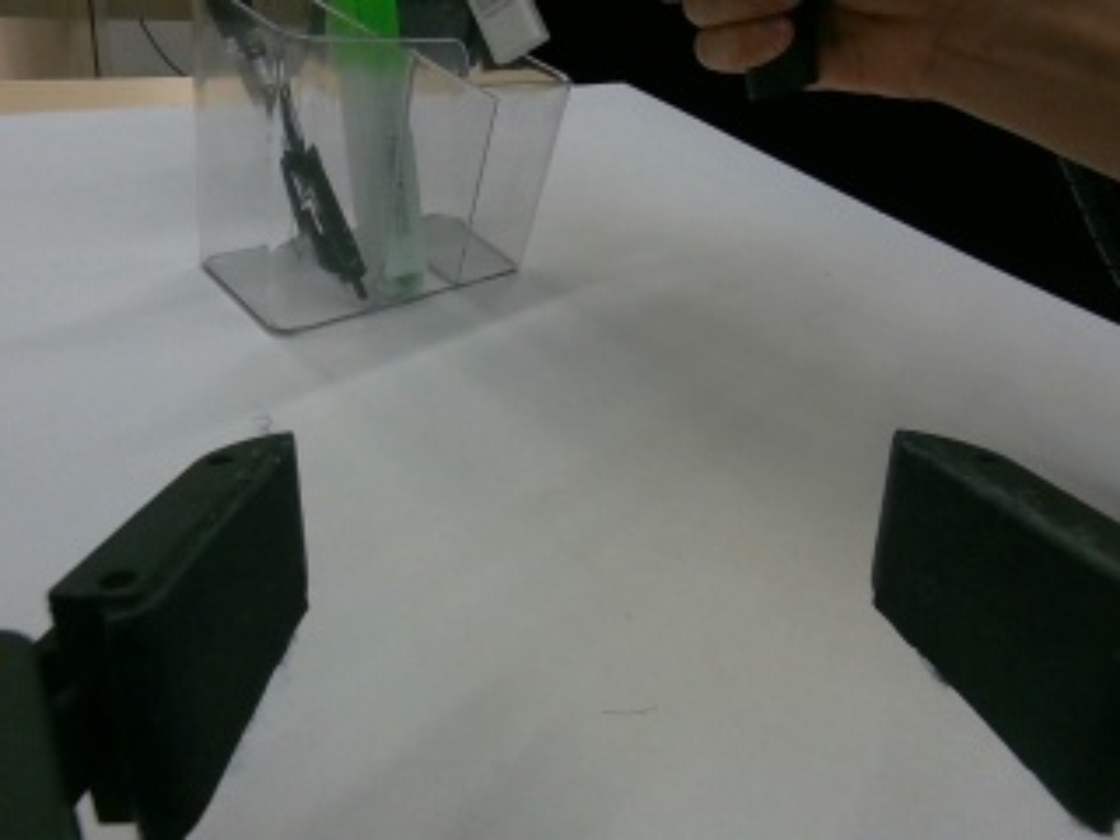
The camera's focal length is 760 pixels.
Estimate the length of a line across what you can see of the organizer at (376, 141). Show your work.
Real size ≈ 13.1 cm
Edges: (197, 168), (544, 168)
Size in pixels = 544 - 197 = 347 px
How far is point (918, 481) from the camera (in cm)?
9.3
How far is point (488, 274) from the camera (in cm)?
33.3
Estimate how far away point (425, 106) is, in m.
0.249
